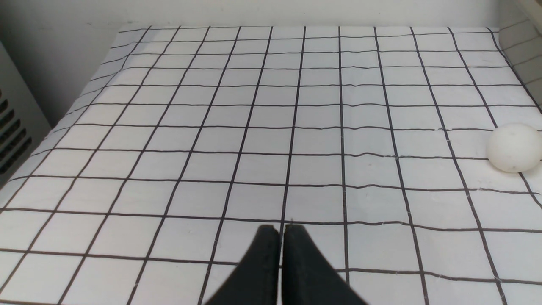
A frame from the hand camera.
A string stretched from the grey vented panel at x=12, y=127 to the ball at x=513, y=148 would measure 67.4 cm.
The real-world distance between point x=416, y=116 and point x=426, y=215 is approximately 12.1 cm.
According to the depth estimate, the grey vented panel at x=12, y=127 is 60.7 cm from the camera.
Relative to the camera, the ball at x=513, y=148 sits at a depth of 29.3 cm.
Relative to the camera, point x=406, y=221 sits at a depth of 27.3 cm.
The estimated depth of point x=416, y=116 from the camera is 36.2 cm.
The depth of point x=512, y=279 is 23.6 cm.
